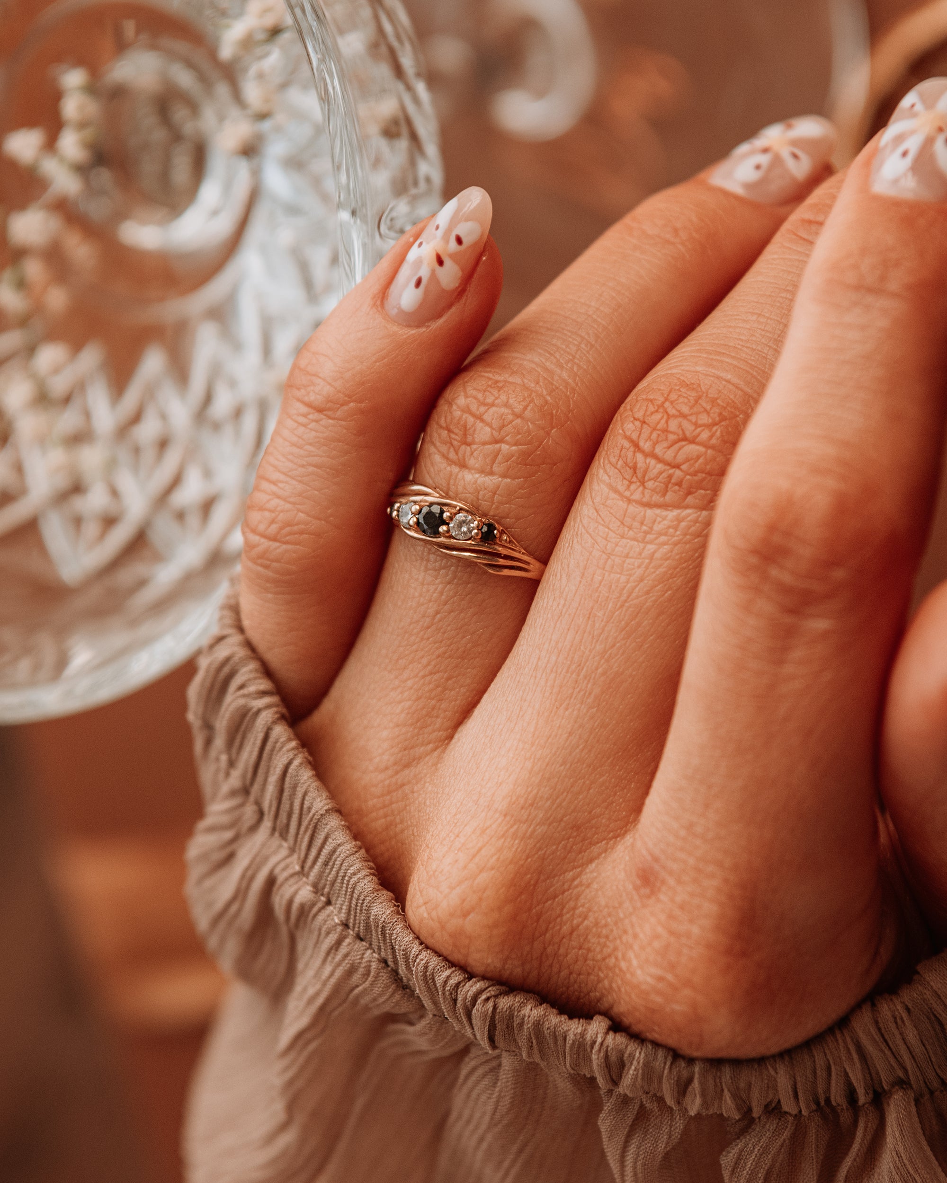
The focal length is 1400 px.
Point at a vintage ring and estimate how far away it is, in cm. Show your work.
Pixel: (460, 531)
Endpoints: (392, 495), (541, 574)
Apparent span = sqrt((541 - 392)^2 + (574 - 495)^2) = 169 px
Physical span: about 1.8 cm
Depth = focal length * physical span / apparent span = 1400 * 1.8 / 169 = 14.9 cm
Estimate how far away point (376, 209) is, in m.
0.15
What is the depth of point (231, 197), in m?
0.18
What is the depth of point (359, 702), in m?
0.16
